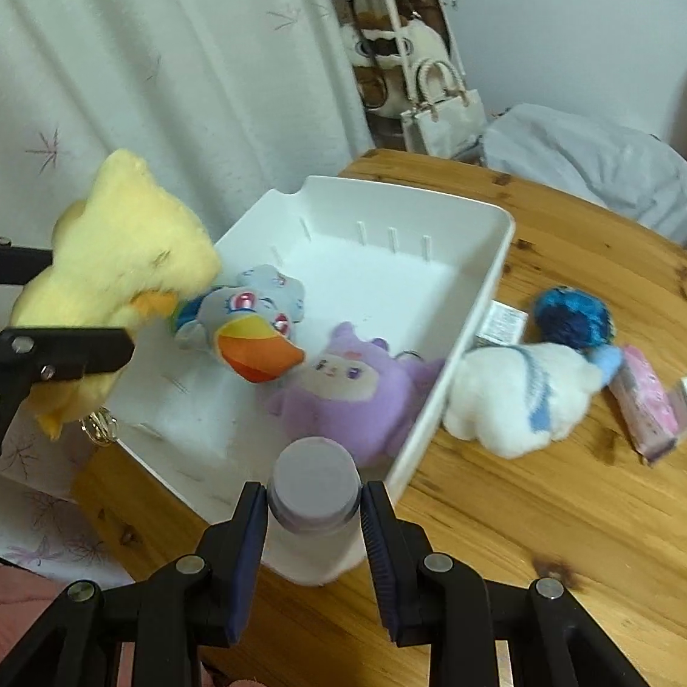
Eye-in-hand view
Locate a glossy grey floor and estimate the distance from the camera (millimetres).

I can't tell, because I don't see any glossy grey floor.

Locate a wooden table with one point.

(582, 513)

How much distance separates the camera from the duck? Roughly is fine.

121 mm

Tell me how far into the scene the flat grey-lilac cap sits, measured from the camera. Roughly is fine.

111 mm

Find a blue fuzzy ball. Give the pixel, then the depth in millimetres.

(573, 316), 242 mm

